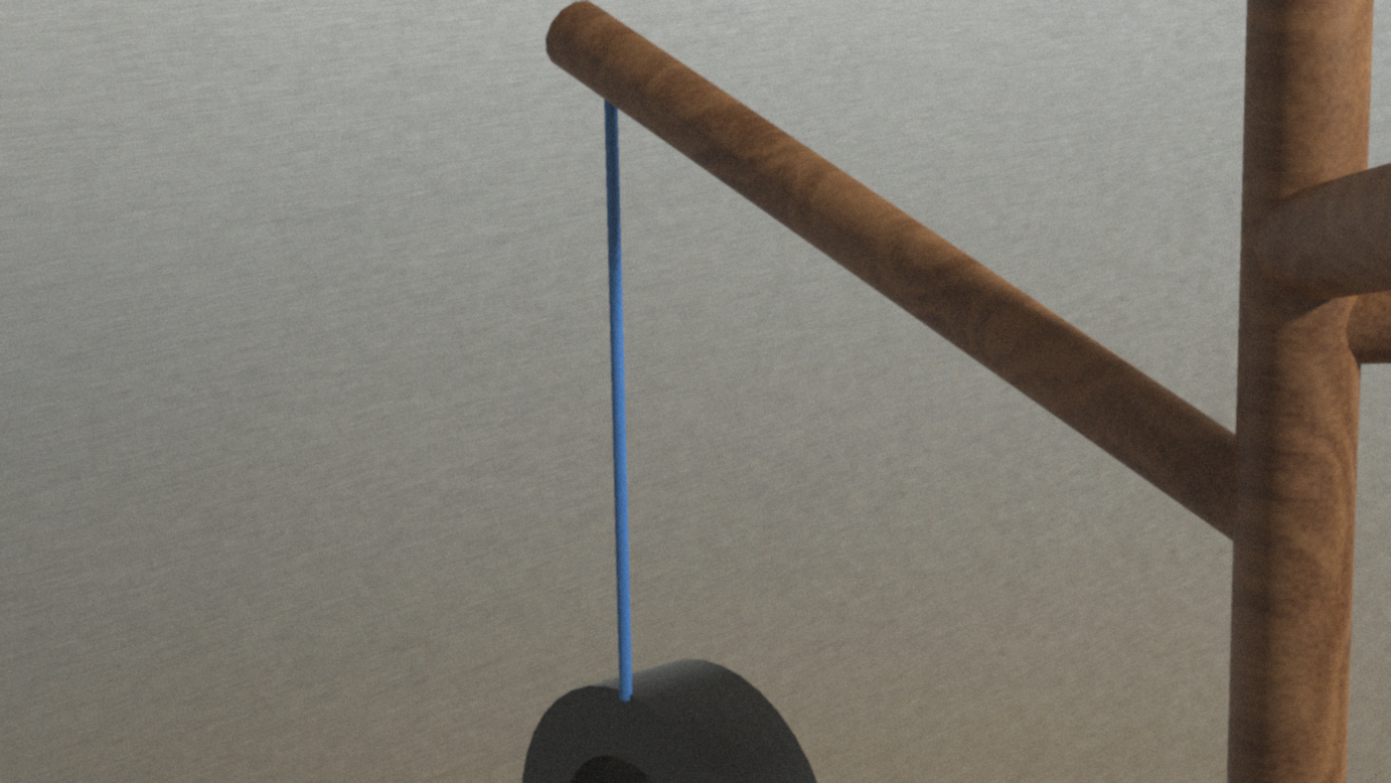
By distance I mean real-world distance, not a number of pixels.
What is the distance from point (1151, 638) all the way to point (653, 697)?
2.399 ft

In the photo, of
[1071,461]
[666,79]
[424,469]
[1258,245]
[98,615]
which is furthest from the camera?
[1071,461]

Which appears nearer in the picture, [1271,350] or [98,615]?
[1271,350]

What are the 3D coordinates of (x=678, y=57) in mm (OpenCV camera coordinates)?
(-5, -102, 851)

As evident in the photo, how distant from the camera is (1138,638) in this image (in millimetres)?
1117

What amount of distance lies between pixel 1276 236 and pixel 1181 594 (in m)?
0.85

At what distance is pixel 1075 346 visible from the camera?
33.9 centimetres

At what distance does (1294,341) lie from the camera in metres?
0.31

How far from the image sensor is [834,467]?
942mm

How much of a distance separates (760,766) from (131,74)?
1.116ft

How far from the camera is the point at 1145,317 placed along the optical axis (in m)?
1.09

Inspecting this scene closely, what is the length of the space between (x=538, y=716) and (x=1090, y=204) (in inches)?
13.00

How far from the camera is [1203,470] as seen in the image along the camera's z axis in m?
0.32

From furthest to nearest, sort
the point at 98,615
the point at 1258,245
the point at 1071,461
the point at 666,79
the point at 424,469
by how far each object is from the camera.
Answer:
the point at 1071,461, the point at 424,469, the point at 98,615, the point at 666,79, the point at 1258,245

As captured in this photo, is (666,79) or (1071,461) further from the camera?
(1071,461)

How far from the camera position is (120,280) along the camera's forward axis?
2.285ft

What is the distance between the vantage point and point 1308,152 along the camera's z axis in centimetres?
30.4

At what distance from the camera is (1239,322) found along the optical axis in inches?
12.42

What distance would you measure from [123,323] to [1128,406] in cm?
41.6

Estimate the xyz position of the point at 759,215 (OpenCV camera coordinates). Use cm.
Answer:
(2.0, -5.6, 89.2)

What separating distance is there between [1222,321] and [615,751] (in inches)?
29.56

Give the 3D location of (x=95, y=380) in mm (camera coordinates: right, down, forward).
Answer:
(-149, -3, 694)

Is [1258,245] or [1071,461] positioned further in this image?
[1071,461]
